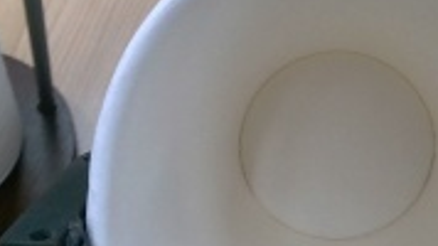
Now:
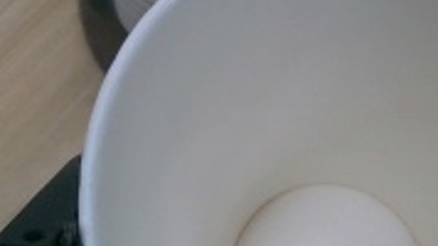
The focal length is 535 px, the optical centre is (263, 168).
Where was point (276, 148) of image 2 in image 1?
out of view
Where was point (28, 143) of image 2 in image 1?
out of view
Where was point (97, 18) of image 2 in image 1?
out of view
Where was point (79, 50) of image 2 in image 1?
out of view
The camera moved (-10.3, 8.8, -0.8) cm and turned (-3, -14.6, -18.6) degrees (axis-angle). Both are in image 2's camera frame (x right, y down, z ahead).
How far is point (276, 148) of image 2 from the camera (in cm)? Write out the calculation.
Same point in image 1: out of view, so can't triangulate
Estimated depth ≈ 11.6 cm
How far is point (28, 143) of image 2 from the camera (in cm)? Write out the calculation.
Same point in image 1: out of view, so can't triangulate
Estimated depth ≈ 19.2 cm
